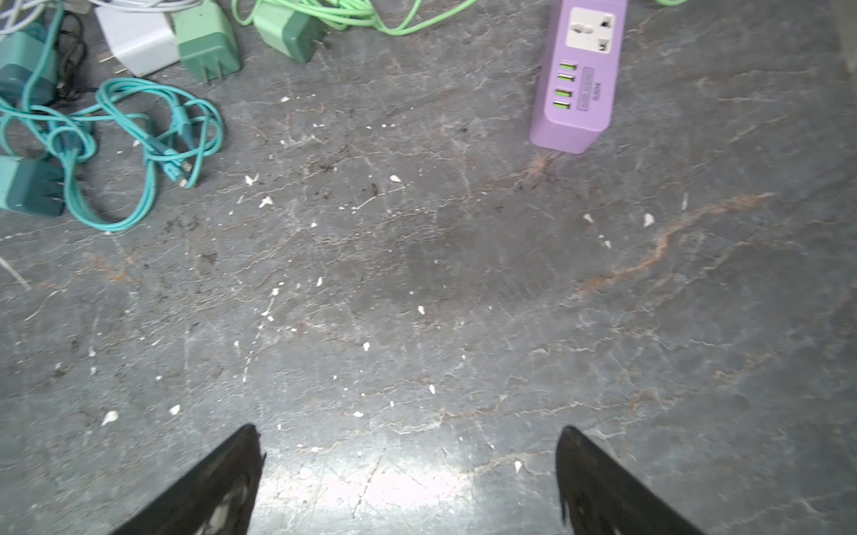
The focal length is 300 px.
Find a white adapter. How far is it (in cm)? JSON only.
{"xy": [138, 34], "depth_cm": 25.0}
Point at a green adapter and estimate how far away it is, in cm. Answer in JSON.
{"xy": [203, 30], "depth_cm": 25.0}
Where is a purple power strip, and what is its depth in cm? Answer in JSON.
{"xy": [572, 112], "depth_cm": 22.3}
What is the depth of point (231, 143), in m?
0.264
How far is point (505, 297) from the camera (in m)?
0.236
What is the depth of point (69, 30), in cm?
28.8
